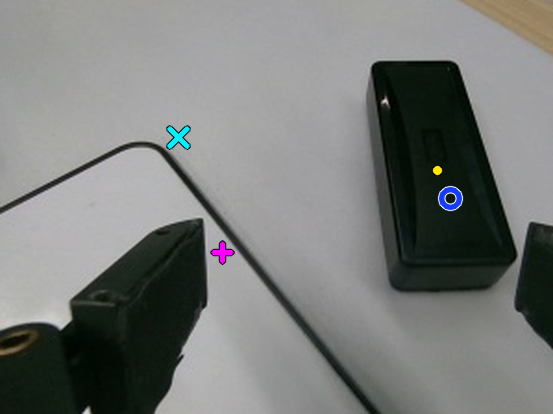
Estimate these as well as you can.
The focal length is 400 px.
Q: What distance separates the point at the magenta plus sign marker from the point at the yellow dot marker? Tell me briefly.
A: Roughly 10.5 cm in a straight line.
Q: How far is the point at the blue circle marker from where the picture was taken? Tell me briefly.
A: 16.7 cm from the camera.
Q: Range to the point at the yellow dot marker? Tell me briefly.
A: It's 17.4 cm away.
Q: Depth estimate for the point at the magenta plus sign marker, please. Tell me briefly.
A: The camera is 19.0 cm from the point at the magenta plus sign marker.
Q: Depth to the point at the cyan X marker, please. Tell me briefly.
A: Depth: 23.6 cm.
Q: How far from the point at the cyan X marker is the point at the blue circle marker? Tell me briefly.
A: Around 15.1 cm.
